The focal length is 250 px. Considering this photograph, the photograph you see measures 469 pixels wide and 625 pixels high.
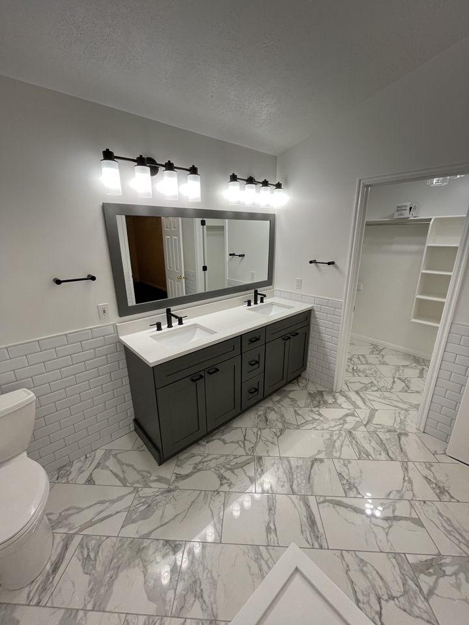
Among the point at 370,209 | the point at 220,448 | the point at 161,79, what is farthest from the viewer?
the point at 370,209

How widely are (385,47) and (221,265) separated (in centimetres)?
173

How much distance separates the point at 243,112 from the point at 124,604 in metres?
2.92

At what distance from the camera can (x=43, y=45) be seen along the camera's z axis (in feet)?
3.68

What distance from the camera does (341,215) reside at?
2.19 metres

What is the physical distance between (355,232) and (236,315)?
125 centimetres

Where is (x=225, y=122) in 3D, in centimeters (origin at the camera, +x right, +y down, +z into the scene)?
(-7, -144, 190)

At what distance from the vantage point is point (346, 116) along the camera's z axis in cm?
198

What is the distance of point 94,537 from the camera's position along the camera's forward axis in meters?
1.41

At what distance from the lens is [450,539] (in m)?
1.39

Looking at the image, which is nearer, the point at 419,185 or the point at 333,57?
the point at 333,57

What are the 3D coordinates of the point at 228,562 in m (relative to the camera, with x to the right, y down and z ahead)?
(-0.03, 1.29, 1.29)

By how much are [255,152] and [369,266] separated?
2283 millimetres

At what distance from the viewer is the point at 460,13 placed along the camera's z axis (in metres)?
1.23

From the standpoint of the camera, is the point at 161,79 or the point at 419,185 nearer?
the point at 161,79

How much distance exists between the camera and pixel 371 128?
1870mm

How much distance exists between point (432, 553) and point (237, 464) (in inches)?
45.5

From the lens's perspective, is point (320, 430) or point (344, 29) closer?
point (344, 29)

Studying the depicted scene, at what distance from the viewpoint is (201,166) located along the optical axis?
80.8 inches

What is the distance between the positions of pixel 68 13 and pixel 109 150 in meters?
0.57

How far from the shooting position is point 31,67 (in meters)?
1.22

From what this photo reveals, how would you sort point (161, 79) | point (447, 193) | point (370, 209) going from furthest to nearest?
point (370, 209) → point (447, 193) → point (161, 79)

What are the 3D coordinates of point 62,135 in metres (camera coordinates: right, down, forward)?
(-0.99, -1.02, 1.45)
